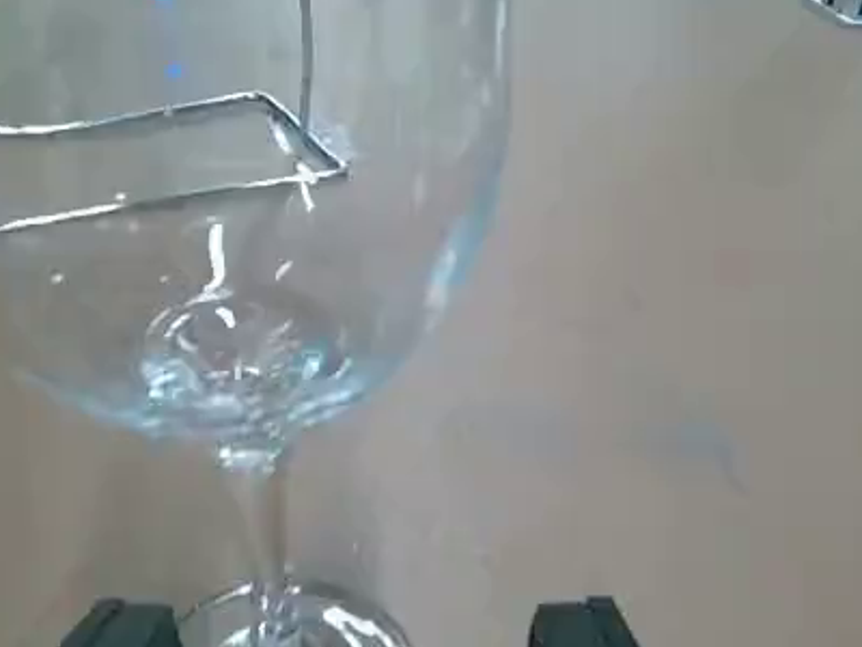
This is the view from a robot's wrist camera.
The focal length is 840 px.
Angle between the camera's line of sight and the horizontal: 35 deg
